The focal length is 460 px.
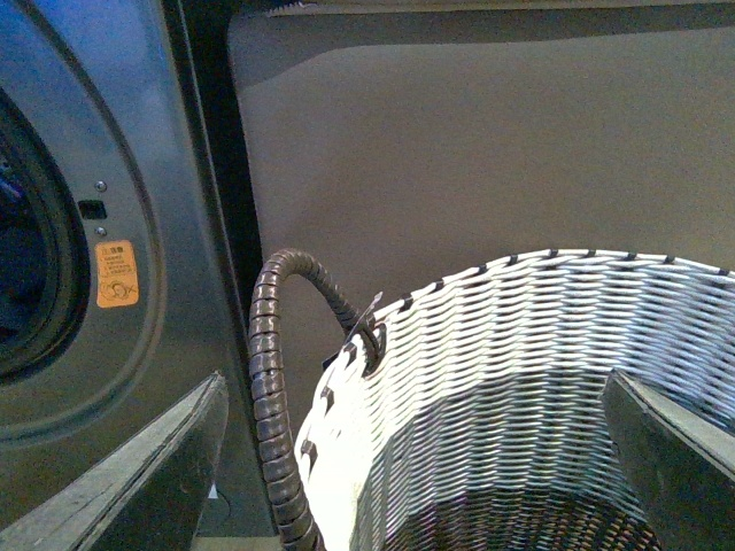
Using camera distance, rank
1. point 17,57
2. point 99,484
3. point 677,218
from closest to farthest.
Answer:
point 99,484 → point 17,57 → point 677,218

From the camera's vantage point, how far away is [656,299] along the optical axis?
1.242 feet

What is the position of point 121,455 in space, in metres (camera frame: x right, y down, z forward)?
(-0.039, 0.028, 0.072)

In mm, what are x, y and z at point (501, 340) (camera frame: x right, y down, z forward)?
(112, 50, 383)

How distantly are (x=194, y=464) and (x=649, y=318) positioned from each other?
40.7 cm

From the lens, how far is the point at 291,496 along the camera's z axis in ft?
0.487

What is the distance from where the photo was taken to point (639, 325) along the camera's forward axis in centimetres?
39.1

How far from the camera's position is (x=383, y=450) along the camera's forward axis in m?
0.342

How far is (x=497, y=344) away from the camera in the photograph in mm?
384

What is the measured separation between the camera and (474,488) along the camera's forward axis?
1.459 ft

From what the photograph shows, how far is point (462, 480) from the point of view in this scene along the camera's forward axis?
0.435m

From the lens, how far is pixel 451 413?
39.6 cm

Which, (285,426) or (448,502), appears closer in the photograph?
(285,426)

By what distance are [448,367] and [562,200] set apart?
6.20 inches

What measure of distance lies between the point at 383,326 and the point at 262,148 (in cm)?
16.3

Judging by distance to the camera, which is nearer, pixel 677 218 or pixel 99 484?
pixel 99 484

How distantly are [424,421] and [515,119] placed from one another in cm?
24.4

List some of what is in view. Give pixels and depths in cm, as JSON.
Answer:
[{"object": "woven basket", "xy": [517, 346], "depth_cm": 39.2}, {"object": "dark wrapped handle", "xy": [277, 380], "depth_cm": 15.7}]
